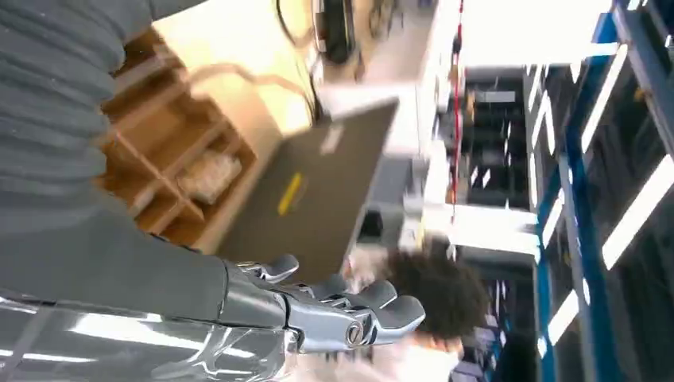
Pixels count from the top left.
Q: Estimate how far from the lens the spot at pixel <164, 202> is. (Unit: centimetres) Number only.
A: 30.9
